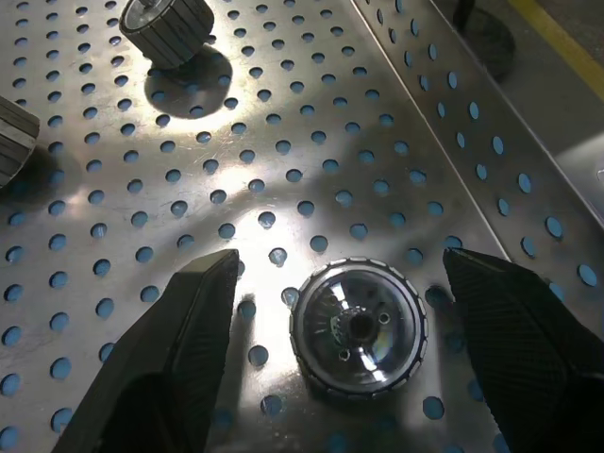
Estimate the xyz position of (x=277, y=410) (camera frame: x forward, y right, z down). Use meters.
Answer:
(0.104, -0.007, 0.051)

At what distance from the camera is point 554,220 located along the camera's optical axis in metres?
0.109

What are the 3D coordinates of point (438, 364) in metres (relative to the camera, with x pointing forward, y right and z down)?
(0.108, 0.039, 0.039)

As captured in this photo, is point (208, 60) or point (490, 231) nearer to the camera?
point (490, 231)

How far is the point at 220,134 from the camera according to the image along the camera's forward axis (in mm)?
149

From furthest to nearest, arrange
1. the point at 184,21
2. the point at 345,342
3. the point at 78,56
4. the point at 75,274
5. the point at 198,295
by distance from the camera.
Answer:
the point at 78,56 > the point at 184,21 > the point at 75,274 > the point at 345,342 > the point at 198,295

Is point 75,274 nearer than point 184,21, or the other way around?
point 75,274

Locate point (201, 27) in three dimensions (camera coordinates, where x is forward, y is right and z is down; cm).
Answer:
(15.3, -4.2, -8.5)

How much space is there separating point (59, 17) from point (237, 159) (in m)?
0.133

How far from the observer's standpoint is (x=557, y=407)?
6.2cm

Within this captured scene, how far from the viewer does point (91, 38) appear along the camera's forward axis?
0.581ft

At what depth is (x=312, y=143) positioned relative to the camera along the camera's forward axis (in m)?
0.144

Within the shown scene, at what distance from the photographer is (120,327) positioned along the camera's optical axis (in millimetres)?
116

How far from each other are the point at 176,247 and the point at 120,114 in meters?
0.070

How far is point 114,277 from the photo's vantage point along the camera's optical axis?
0.404 ft

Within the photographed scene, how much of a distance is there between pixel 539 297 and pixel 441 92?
0.094 metres

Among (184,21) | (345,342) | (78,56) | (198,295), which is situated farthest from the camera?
(78,56)

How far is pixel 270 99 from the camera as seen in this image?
0.511ft

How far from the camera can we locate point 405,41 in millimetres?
152

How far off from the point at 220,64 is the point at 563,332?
0.525 feet

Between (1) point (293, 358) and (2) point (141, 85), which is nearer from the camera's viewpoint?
(1) point (293, 358)

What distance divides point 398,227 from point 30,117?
137 millimetres
